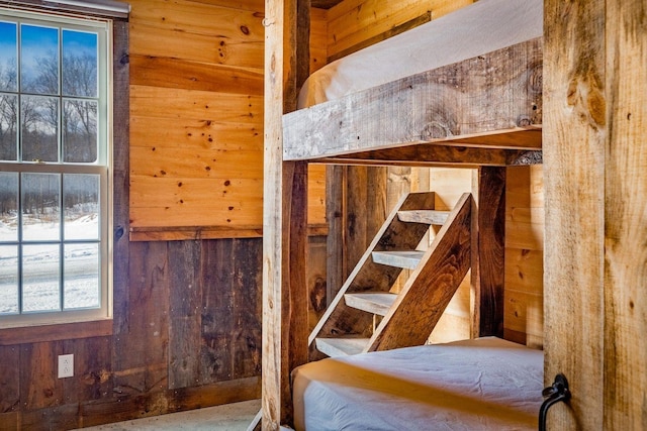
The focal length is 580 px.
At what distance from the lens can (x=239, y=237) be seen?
337 centimetres

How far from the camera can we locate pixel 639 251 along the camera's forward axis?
0.72m

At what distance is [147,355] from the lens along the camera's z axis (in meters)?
3.18

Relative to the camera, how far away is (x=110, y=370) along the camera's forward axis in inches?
122

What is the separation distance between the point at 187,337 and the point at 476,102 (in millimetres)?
2605

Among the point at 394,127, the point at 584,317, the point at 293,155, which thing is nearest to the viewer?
the point at 584,317

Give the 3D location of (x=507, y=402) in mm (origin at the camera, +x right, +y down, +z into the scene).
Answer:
(509, 516, 1595)

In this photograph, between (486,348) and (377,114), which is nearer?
(377,114)

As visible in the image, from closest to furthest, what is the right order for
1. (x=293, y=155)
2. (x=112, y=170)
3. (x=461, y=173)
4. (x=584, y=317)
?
(x=584, y=317), (x=293, y=155), (x=461, y=173), (x=112, y=170)

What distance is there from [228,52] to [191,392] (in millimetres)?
1959

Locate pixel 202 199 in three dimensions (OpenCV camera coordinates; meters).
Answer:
(-0.68, -0.09, 3.27)

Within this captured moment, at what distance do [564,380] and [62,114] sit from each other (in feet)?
9.45

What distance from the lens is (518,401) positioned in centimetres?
160

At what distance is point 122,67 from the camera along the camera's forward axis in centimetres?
306

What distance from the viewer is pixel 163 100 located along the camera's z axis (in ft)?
10.4

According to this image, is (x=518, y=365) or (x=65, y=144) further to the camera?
(x=65, y=144)

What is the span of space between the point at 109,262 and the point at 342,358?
1672mm

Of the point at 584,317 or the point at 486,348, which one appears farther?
the point at 486,348

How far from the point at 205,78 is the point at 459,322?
192cm

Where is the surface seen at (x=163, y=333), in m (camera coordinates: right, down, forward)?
(-0.89, 0.66, 3.22)

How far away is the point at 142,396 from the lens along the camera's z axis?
125 inches

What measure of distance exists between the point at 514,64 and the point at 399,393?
1.01 m

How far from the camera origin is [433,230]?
9.07 ft
